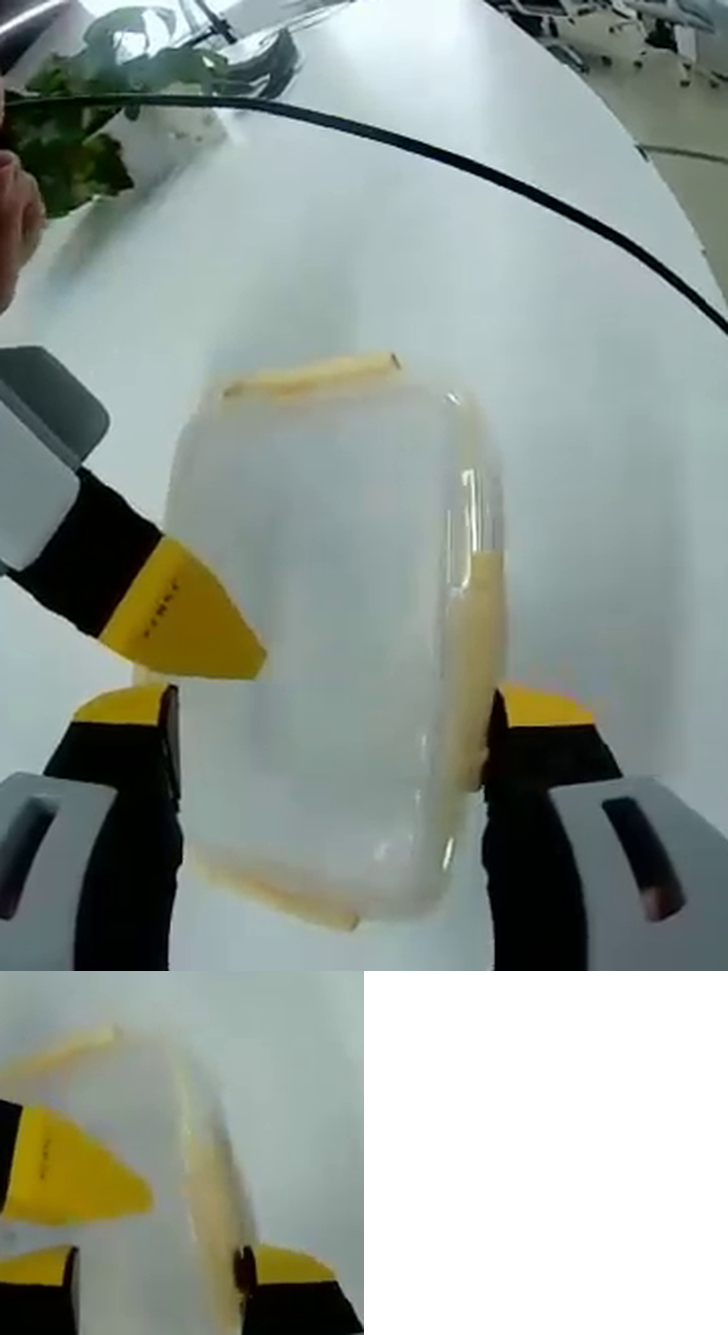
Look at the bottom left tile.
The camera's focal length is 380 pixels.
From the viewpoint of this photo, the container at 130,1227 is 20.8 cm away.
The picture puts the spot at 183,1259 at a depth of 19.6 cm.
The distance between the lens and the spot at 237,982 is 21.5 cm.
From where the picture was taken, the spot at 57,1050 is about 24.7 cm away.
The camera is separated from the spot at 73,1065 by 24.0 cm.
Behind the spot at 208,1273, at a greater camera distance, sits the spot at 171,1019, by 3.3 cm.
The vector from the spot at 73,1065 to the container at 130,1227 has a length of 11.4 cm.
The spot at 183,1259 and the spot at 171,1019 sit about 14.3 cm from each other.
